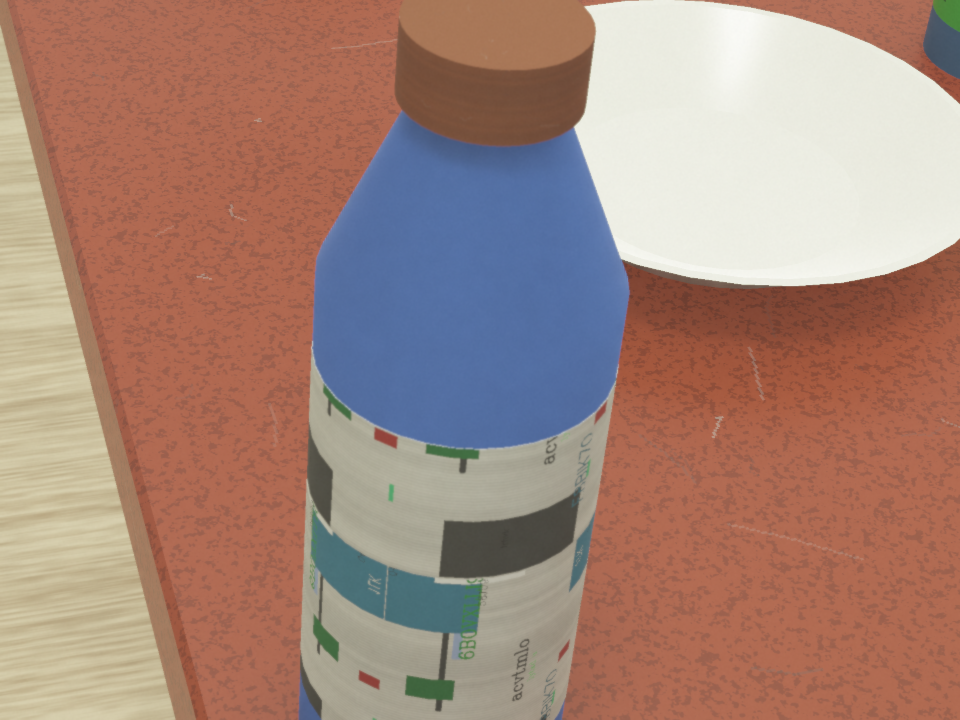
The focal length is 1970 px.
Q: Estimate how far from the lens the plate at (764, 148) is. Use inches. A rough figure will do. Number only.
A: 22
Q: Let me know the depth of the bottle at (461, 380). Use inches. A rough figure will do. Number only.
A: 12
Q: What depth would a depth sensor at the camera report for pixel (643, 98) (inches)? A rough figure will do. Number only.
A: 23
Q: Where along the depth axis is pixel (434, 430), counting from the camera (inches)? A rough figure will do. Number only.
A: 12
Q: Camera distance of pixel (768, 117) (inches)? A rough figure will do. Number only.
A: 23
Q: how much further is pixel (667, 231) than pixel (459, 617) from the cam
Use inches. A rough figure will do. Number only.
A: 8
